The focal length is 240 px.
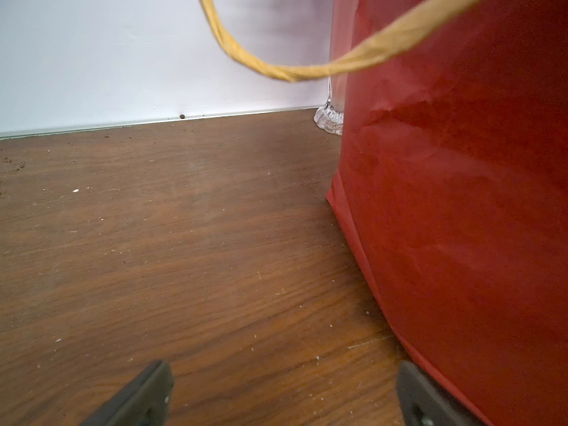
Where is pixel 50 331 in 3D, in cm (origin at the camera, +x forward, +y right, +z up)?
(17.6, -18.0, -8.6)

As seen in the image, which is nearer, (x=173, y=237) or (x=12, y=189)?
(x=173, y=237)

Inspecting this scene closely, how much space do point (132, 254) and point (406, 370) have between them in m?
0.240

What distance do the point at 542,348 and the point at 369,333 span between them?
11.6cm

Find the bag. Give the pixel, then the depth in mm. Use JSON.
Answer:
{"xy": [474, 221], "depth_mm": 116}

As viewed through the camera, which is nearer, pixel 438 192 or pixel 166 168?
pixel 438 192

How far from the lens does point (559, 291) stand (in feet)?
0.287

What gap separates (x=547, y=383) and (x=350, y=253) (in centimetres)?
16.0

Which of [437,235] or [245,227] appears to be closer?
[437,235]

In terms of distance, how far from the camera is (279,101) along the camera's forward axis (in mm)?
473

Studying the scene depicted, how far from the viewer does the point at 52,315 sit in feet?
0.603

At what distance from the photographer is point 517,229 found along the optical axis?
3.99 inches

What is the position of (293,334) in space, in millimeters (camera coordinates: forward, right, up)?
(192, 8, -94)

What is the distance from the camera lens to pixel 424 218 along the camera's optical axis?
13.9 cm

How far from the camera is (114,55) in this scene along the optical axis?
0.345 metres

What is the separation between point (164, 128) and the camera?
375mm

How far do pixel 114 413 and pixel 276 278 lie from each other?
16.5cm

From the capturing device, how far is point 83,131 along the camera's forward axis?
0.352m
